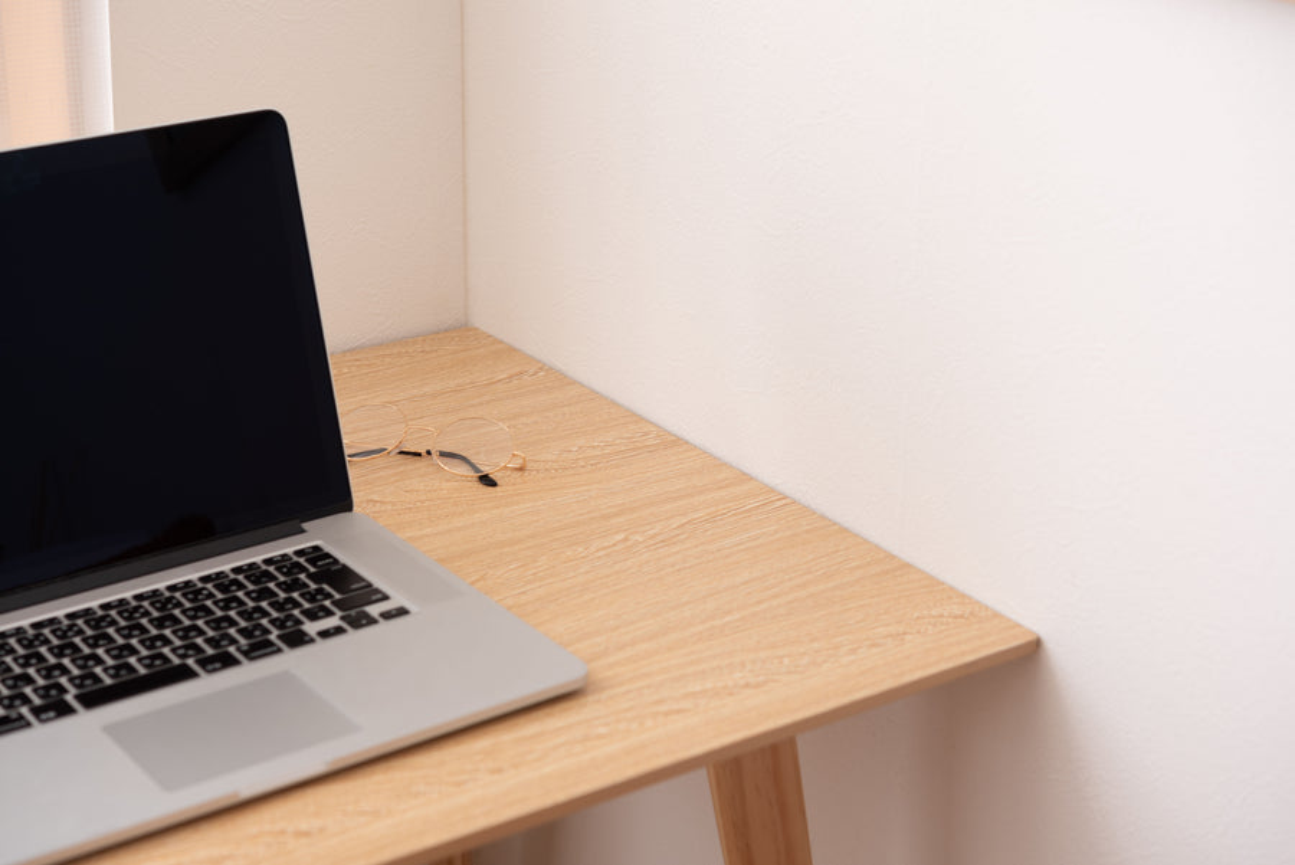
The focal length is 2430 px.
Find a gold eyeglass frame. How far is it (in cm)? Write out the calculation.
Position in the image: (433, 451)
Edge pixels: (343, 429), (525, 461)
Apparent span = √((525 − 343)² + (461 − 429)²) = 185 px
Actual span ≈ 10.9 cm
Depth = focal length × actual span / apparent span = 2430 × 10.9 / 185 = 143.2 cm
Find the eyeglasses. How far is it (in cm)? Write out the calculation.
Position in the image: (428, 441)
Edge pixels: (341, 426), (525, 458)
Apparent span = √((525 − 341)² + (458 − 426)²) = 187 px
Actual span ≈ 11.1 cm
Depth = focal length × actual span / apparent span = 2430 × 11.1 / 187 = 144.2 cm
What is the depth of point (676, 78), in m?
1.398
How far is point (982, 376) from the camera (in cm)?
124.9
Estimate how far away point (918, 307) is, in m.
1.276
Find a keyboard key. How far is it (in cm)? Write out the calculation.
Position in the image: (135, 685)
Edge pixels: (76, 701), (194, 669)
Apparent span = √((194 − 76)² + (701 − 669)²) = 122 px
Actual span ≈ 5.8 cm
Depth = focal length × actual span / apparent span = 2430 × 5.8 / 122 = 115.5 cm
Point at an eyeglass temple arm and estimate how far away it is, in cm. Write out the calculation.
Position in the image: (456, 458)
Edge pixels: (396, 451), (498, 482)
Apparent span = √((498 − 396)² + (482 − 451)²) = 107 px
Actual span ≈ 6.2 cm
Depth = focal length × actual span / apparent span = 2430 × 6.2 / 107 = 140.8 cm
